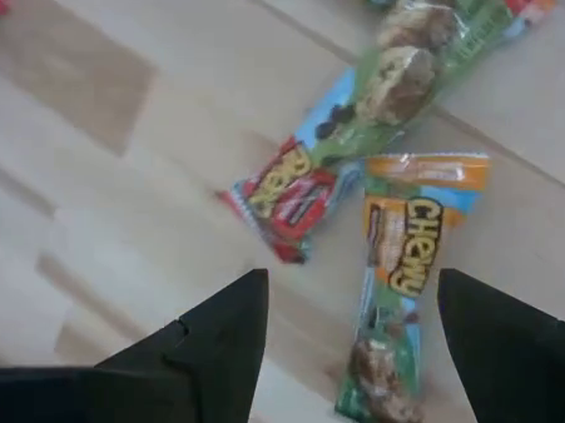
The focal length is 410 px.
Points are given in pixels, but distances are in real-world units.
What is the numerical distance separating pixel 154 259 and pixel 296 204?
0.09m

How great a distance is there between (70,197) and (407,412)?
0.611ft

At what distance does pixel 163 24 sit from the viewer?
0.17 metres

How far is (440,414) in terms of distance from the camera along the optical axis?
0.17 meters

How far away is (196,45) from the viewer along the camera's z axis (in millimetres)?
168

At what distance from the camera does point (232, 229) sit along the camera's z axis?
0.601 ft

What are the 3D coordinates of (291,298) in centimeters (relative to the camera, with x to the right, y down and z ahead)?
(0.4, 3.9, 18.2)

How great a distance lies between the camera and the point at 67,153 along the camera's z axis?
20.5cm

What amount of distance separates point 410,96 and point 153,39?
4.37 inches

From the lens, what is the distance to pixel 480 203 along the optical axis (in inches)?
5.65

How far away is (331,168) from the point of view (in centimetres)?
14.3

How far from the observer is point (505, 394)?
0.07 metres

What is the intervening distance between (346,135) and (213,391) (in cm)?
9.3

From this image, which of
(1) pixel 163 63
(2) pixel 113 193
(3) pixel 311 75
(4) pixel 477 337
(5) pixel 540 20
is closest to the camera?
(4) pixel 477 337

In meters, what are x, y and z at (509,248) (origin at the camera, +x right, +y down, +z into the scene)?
(0.084, 0.014, 0.144)

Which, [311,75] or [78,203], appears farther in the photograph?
[78,203]

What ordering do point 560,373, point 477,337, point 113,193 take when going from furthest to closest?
point 113,193
point 477,337
point 560,373

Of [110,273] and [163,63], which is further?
[110,273]

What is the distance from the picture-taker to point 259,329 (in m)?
0.10

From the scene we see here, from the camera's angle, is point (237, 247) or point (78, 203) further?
point (78, 203)

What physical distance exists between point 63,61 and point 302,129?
12.2 centimetres

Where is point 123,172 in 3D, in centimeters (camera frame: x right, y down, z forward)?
(-7.3, -1.8, 19.6)
